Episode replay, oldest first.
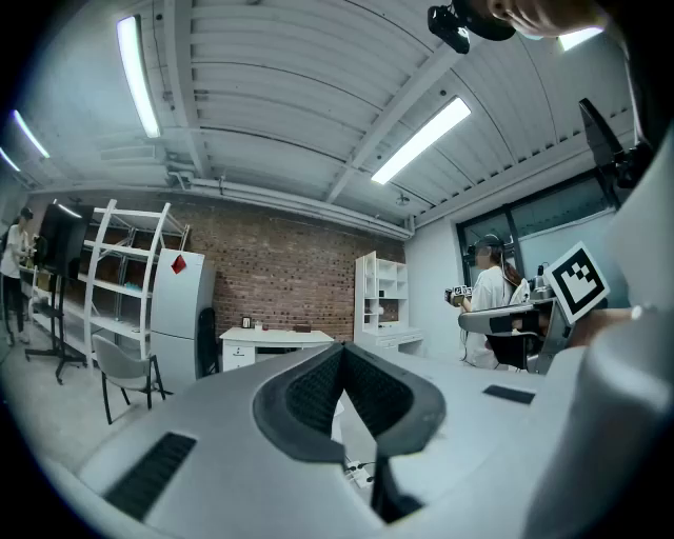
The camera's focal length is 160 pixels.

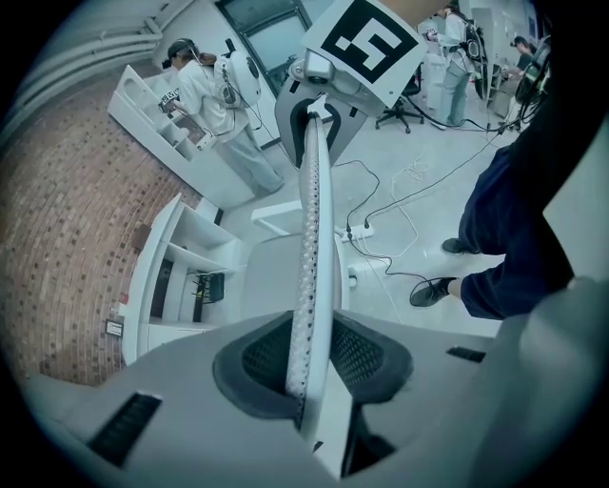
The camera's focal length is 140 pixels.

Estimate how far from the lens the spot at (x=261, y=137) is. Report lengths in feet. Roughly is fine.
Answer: 7 feet
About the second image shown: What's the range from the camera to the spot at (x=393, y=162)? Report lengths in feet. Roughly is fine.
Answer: 4 feet
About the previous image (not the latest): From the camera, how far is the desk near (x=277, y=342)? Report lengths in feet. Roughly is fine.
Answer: 5 feet
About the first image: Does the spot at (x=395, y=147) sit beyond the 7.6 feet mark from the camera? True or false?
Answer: false
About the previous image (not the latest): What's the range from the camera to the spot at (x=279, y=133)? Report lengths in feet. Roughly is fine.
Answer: 4 feet
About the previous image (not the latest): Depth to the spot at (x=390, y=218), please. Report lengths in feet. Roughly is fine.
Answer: 10 feet
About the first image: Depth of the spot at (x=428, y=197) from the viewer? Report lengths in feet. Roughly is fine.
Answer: 8 feet
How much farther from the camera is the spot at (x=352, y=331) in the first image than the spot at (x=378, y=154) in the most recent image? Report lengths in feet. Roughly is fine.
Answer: 4 feet
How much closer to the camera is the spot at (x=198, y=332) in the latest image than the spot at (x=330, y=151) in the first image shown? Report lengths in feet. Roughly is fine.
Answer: 3 feet
